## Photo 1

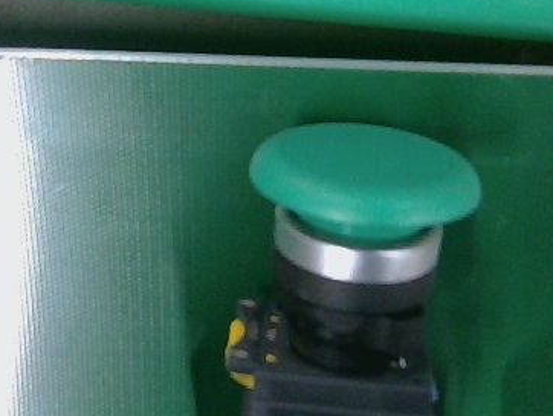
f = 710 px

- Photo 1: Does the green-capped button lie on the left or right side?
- right
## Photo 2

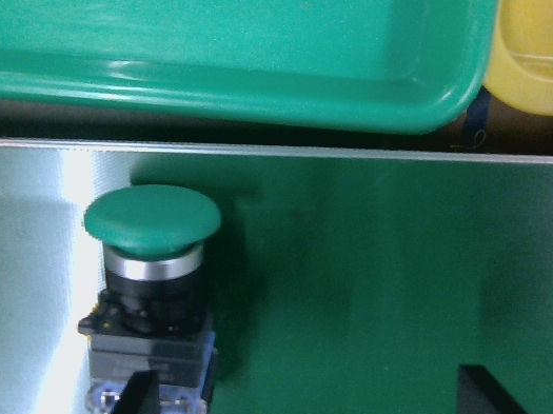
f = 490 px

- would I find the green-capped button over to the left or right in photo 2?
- left
